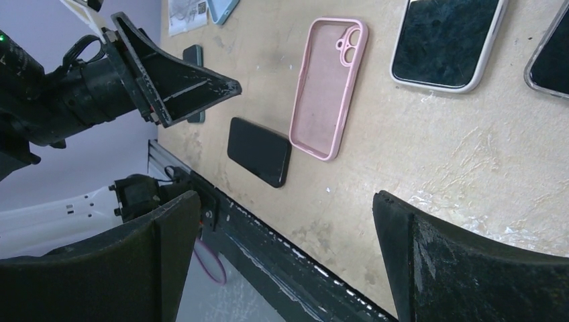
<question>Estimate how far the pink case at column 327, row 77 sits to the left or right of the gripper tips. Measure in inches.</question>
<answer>1.7 to the right</answer>
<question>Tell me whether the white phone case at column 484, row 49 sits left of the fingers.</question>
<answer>Nope</answer>
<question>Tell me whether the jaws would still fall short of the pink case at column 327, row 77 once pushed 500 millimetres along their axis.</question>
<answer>Nope</answer>
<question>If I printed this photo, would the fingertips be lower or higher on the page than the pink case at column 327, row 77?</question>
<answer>Lower</answer>
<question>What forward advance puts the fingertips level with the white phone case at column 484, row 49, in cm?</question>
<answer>11.6</answer>
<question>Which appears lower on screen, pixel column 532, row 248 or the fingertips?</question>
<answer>Pixel column 532, row 248</answer>
